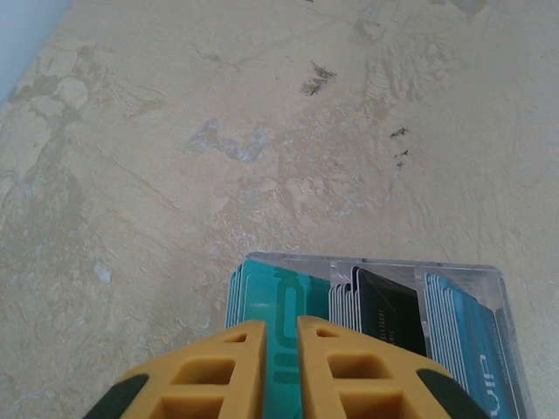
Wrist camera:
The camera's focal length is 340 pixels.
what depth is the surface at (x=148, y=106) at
26.8cm
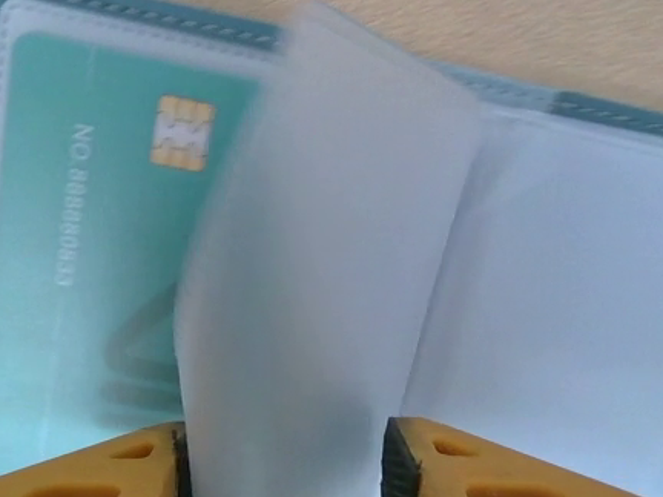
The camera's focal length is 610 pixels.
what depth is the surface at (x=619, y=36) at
10.4cm
